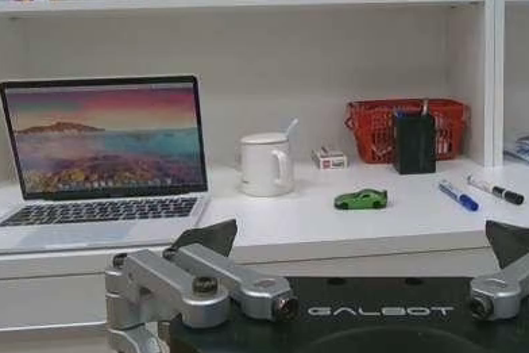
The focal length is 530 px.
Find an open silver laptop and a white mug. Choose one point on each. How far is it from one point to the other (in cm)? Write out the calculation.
Open silver laptop: pixel (104, 138), depth ≈ 84.0 cm
White mug: pixel (265, 164), depth ≈ 88.6 cm
Offset across the image ≈ 25.5 cm
Depth offset = 88.6 − 84.0 = 4.6 cm
Straight-line distance = √(offset across the image² + depth offset²) = √(25.5² + 4.6²) = 25.9 cm
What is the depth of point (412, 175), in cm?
101.5
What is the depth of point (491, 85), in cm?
103.8
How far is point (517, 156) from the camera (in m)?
1.094
